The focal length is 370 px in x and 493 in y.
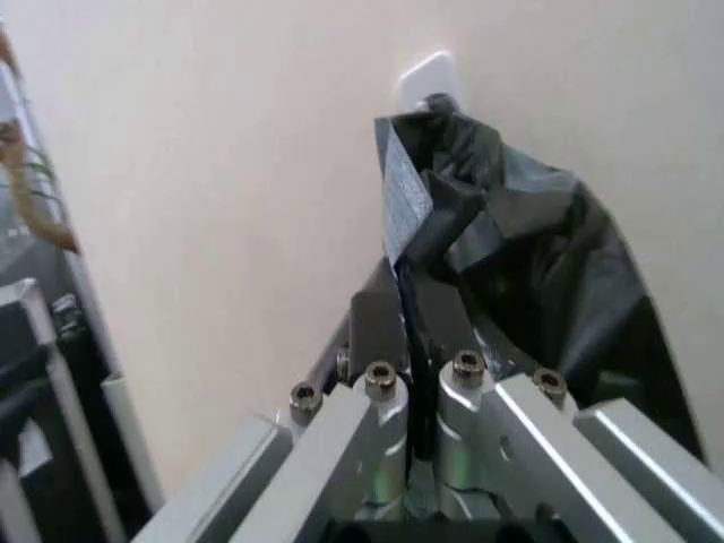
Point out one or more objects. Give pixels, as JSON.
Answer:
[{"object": "garbage bag", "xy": [406, 215]}]

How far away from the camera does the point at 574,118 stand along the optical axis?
280 mm

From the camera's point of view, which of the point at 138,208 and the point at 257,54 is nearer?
the point at 257,54

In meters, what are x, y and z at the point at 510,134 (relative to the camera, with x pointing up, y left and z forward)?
(0.087, -0.128, 0.303)

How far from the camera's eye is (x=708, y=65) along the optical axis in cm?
24.1

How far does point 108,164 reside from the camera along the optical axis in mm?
558

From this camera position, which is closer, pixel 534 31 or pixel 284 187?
pixel 534 31

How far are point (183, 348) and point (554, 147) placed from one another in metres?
0.525

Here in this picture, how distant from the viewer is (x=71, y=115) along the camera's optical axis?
57.3 centimetres

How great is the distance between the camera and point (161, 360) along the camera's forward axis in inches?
23.25

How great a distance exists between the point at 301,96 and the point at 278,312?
0.635 ft

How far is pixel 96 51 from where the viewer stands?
1.703 feet

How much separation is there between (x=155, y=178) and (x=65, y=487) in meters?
0.762

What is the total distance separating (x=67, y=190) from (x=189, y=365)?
0.320 meters

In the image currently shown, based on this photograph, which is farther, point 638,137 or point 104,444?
point 104,444

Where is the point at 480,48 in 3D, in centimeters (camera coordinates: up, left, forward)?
(14.0, -10.2, 30.1)

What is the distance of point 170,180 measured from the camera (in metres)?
0.502

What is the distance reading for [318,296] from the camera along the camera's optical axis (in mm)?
424
